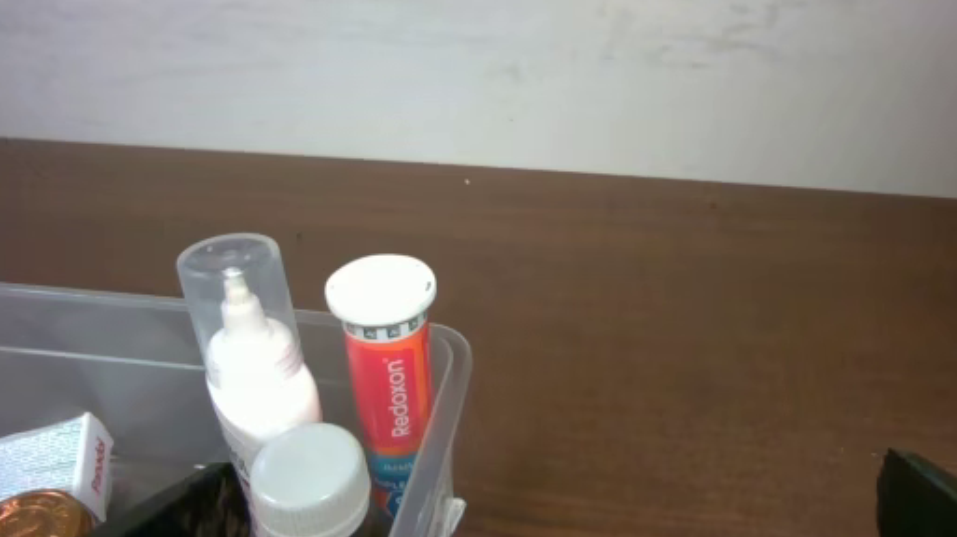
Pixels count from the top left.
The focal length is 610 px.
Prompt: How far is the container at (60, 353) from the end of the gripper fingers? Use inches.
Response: 10.6

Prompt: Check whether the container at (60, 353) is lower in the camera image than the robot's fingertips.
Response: no

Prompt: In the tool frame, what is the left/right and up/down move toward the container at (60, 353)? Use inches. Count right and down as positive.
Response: [-8.3, 2.8]

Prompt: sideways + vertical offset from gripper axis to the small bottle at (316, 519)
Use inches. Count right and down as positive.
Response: [-2.2, 2.0]

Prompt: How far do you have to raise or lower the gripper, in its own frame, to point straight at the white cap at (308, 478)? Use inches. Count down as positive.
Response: 1.7

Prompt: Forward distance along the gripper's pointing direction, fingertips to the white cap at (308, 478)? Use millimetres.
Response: 50

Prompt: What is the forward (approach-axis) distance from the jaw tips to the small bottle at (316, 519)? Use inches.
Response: 1.7

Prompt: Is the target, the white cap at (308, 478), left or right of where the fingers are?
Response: left

